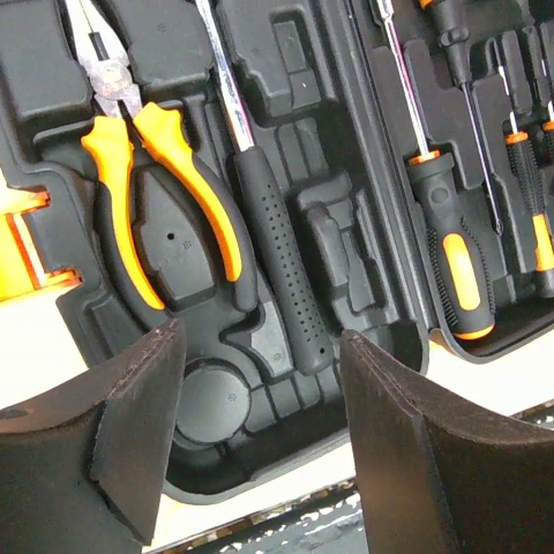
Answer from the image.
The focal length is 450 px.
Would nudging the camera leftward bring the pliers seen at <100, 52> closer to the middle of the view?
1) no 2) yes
2)
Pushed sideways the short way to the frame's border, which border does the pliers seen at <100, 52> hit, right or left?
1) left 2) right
1)
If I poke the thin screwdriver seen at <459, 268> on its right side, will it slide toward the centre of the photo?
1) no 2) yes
2)
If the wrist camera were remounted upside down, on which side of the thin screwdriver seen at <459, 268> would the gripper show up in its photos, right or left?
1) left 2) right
2)
